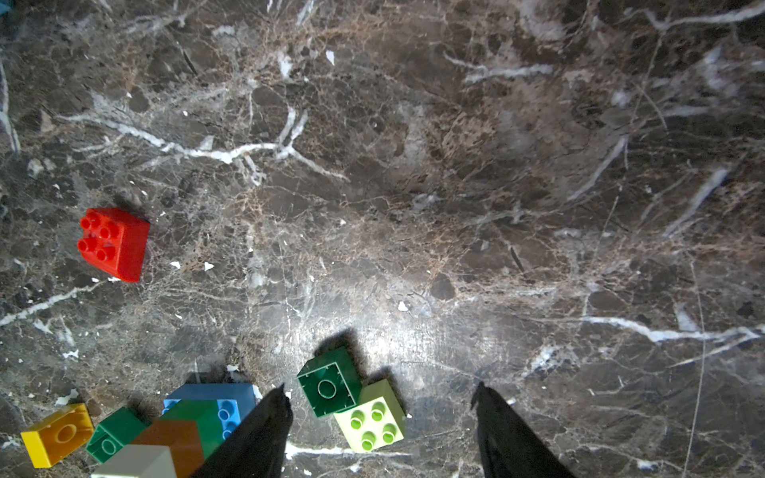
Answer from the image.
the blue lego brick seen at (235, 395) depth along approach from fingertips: 2.8 in
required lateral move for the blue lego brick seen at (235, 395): Left
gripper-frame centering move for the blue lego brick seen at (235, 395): Left: 4.3 in, down: 3.8 in
